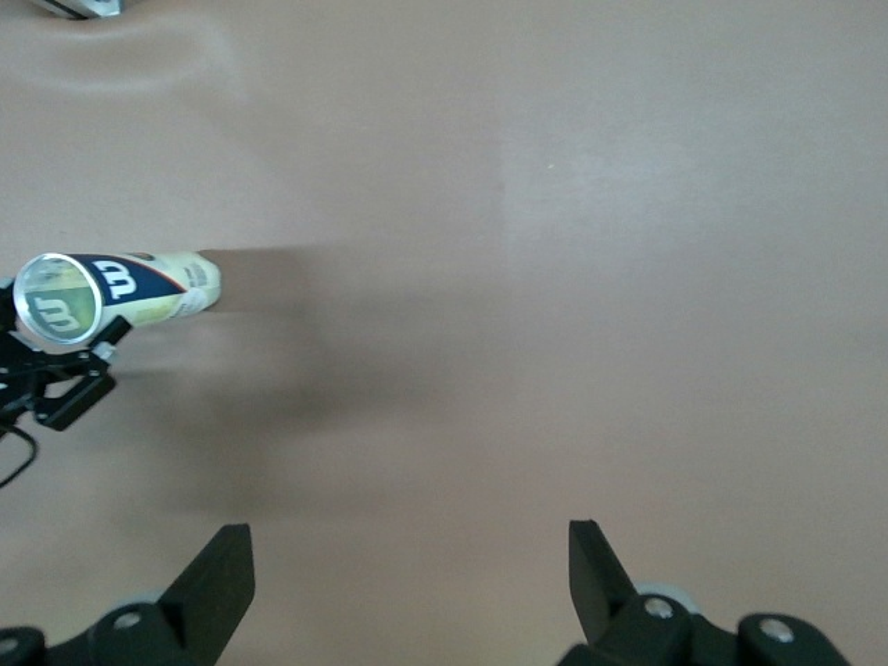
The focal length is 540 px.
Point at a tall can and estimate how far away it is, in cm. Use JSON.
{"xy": [70, 297], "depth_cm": 45.9}
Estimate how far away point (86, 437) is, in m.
0.69
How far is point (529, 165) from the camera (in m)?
0.58
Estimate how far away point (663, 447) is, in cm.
62.4
